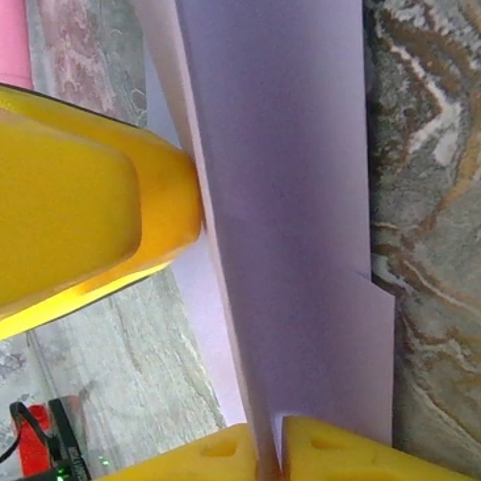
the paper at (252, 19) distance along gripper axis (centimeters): 2.3
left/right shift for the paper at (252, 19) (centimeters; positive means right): -0.4
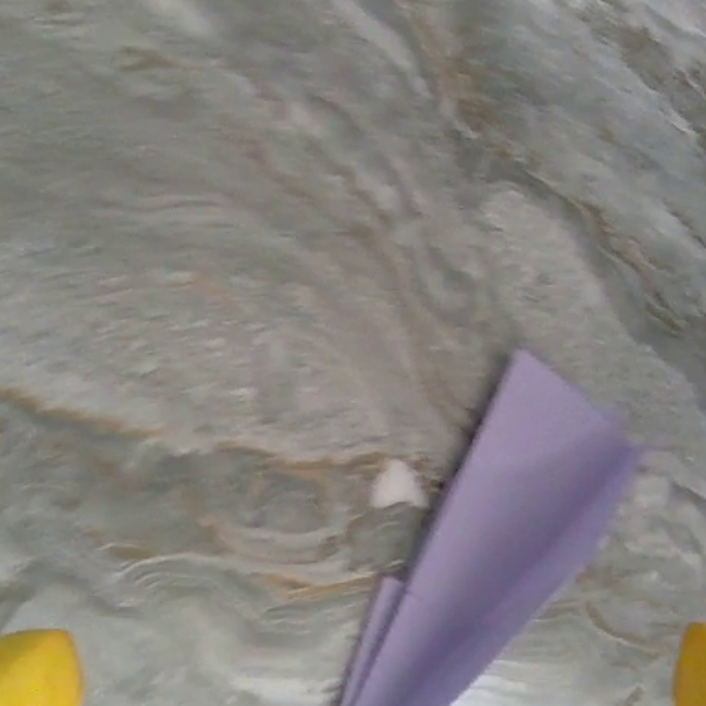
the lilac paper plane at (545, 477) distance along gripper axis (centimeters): 18.2
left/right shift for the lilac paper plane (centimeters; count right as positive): 7.0
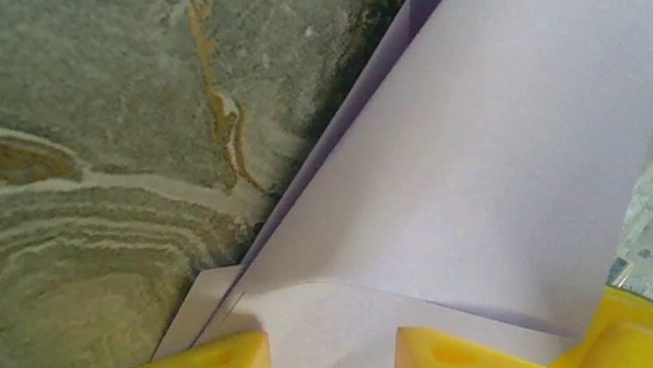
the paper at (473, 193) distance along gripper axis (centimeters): 2.3
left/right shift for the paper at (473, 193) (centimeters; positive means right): 2.8
